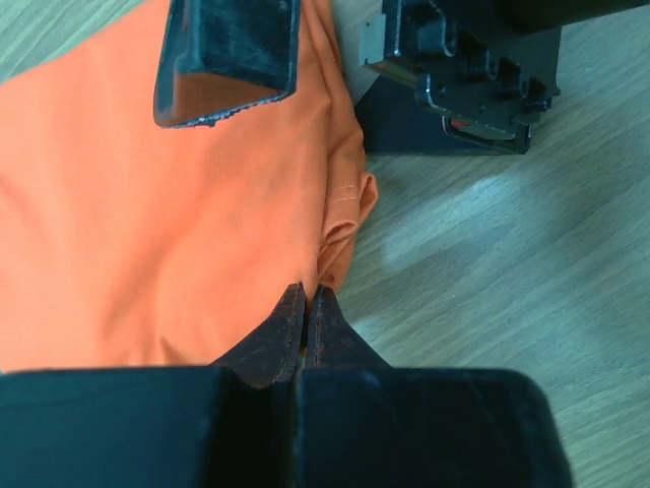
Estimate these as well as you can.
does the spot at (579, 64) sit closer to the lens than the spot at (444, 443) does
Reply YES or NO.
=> NO
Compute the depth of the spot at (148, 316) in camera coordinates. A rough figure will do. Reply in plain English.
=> 8 inches, roughly.
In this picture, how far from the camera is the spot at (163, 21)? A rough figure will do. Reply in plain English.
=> Approximately 8 inches.
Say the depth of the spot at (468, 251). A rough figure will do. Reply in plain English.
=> Roughly 7 inches from the viewpoint.
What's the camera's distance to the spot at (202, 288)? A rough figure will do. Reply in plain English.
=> 7 inches from the camera.
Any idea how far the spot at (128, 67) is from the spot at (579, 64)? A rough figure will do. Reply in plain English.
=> It's about 8 inches.
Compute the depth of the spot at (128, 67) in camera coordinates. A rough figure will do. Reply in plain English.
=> Around 8 inches.
